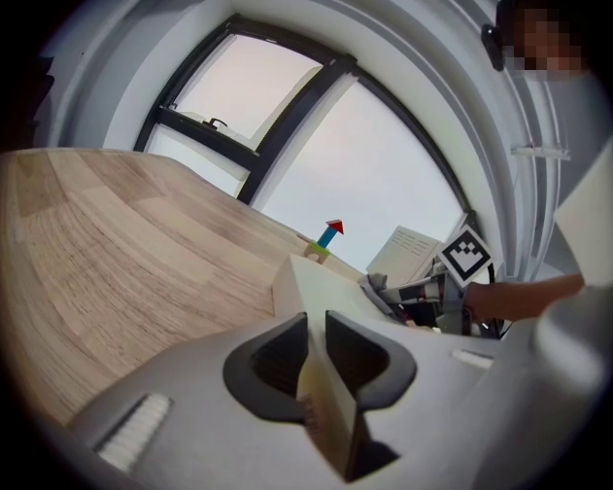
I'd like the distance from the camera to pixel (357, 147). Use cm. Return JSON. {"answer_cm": 76.0}
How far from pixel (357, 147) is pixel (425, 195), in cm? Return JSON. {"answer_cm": 64.6}
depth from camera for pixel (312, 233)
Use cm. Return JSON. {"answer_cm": 91.9}
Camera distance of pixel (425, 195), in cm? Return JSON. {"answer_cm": 89.0}
